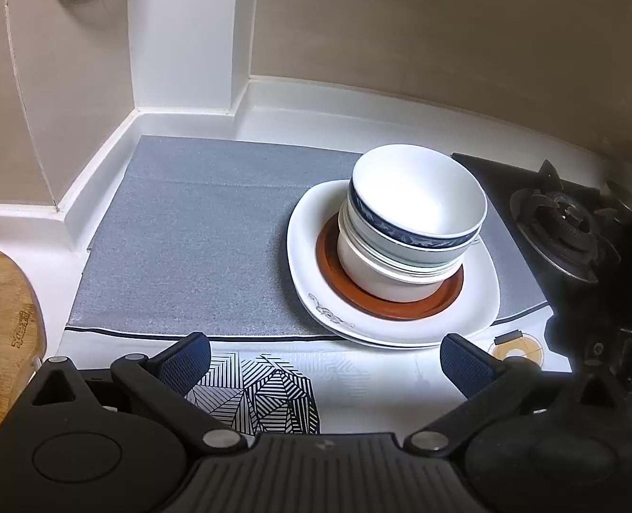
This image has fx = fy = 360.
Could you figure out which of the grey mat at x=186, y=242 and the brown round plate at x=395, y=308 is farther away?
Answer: Looks like the grey mat.
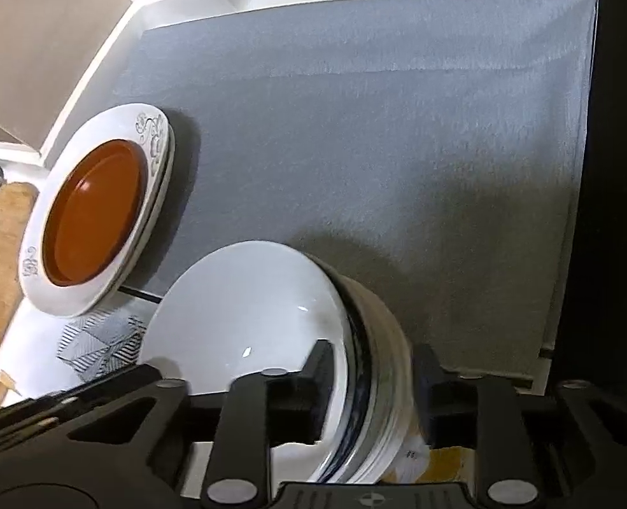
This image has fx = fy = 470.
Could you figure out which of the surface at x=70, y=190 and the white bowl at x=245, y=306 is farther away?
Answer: Looks like the surface at x=70, y=190.
